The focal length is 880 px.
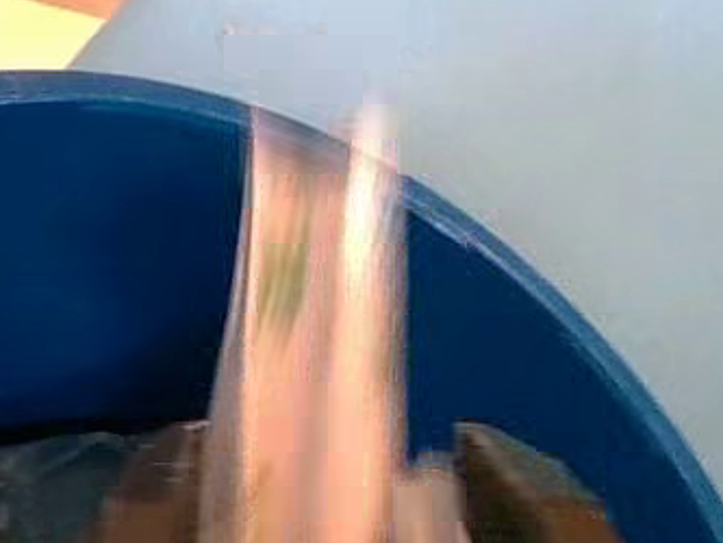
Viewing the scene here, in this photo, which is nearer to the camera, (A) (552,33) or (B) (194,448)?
(B) (194,448)

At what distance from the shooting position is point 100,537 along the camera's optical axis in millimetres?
79

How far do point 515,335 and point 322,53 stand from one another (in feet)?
0.396

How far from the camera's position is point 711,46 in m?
0.315

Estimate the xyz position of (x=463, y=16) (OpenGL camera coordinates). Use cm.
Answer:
(3.4, 8.6, -31.3)

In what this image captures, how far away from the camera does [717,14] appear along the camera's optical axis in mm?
315

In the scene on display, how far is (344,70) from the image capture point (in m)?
0.317

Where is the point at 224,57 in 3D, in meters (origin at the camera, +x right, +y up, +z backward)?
(-0.050, 0.078, -0.322)

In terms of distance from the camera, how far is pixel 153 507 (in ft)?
0.274

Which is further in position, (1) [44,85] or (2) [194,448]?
(1) [44,85]

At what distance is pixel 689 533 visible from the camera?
0.251 metres

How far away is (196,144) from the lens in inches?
10.17

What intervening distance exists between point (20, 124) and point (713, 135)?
223 millimetres

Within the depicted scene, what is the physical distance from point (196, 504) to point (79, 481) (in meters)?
0.221

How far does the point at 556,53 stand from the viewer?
0.314 meters

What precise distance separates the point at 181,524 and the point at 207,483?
0.034 feet

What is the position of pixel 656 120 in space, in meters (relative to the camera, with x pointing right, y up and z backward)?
(0.098, 0.050, -0.314)

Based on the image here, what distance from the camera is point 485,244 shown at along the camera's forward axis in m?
0.276

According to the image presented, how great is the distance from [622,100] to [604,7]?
0.032 metres

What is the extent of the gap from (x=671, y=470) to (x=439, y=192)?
118 millimetres
